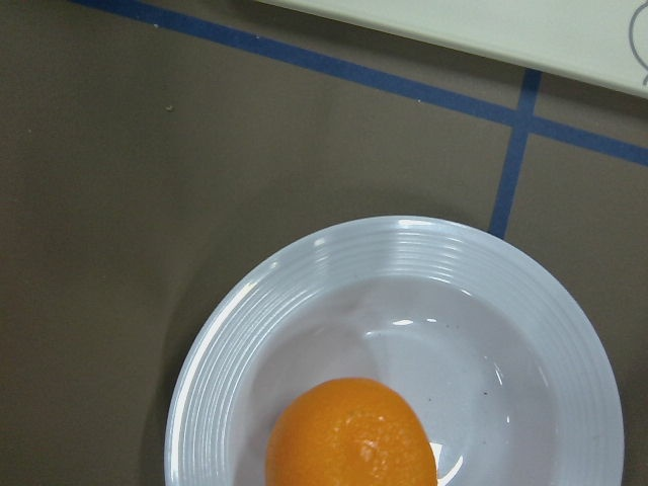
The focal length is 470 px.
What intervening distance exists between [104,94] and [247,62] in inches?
3.07

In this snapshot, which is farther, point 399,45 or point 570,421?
point 399,45

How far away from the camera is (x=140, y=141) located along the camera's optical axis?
0.25 meters

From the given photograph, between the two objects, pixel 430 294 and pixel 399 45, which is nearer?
pixel 430 294

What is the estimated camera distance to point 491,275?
229mm

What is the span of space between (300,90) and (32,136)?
0.14m

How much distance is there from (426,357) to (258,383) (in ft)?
0.30

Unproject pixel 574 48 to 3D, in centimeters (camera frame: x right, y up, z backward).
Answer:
(14.2, 11.2, -26.6)

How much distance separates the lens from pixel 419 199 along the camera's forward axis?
0.26 meters

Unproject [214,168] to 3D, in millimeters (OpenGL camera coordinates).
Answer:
(-59, 41, -254)

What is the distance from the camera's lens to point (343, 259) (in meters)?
0.22

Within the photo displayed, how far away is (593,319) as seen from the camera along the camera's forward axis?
0.876ft

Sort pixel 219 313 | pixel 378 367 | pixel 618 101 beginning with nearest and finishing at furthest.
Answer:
pixel 219 313, pixel 378 367, pixel 618 101

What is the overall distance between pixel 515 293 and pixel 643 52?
6.57 inches

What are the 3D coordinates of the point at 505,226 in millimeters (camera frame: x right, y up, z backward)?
(102, 11, -265)

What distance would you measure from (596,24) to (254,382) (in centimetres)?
27.3

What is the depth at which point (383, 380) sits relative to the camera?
0.821 ft

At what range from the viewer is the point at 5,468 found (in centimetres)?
24.2

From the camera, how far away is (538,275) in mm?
229

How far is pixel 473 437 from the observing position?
0.830 ft

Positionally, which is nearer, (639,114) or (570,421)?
(570,421)

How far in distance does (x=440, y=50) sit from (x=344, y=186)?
0.10m

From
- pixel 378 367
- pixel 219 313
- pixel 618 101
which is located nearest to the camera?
pixel 219 313
